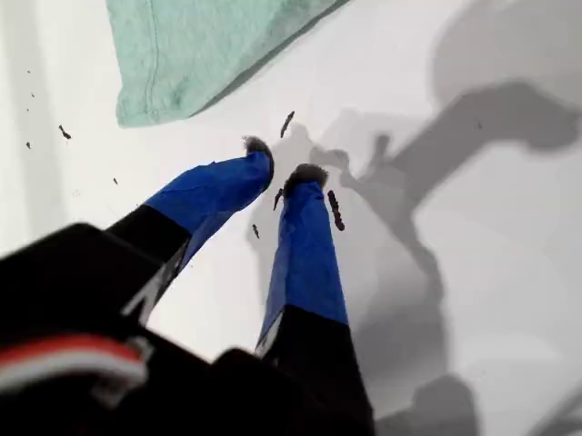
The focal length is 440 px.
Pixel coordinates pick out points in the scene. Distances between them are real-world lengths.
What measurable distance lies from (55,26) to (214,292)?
0.515ft

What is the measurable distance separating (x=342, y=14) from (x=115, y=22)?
0.110 metres

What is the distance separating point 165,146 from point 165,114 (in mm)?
15

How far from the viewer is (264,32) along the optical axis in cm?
17.4

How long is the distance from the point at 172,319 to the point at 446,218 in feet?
0.473

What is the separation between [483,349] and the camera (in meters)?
0.159

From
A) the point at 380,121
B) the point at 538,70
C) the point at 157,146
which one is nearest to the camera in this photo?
the point at 538,70

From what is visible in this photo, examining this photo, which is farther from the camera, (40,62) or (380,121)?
(40,62)

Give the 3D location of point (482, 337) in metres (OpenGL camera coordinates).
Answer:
(0.068, -0.042, -0.158)

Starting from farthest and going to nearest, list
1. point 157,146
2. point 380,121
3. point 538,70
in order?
1. point 157,146
2. point 380,121
3. point 538,70

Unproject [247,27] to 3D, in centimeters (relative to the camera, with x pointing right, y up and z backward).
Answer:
(-1.6, 7.5, -17.6)

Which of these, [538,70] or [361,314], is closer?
[538,70]

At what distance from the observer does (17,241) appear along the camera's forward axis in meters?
0.279

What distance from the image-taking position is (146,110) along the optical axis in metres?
0.205

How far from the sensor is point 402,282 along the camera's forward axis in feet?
0.552

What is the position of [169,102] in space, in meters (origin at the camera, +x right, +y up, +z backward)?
(-0.053, 0.052, -0.199)

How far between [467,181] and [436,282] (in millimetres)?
38

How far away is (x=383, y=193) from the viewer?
165 millimetres

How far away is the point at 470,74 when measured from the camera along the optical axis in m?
0.145

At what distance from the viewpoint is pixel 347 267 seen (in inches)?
6.98

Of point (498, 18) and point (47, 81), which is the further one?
point (47, 81)

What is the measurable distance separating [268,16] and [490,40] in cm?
8.0

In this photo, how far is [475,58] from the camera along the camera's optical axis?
14.3 centimetres
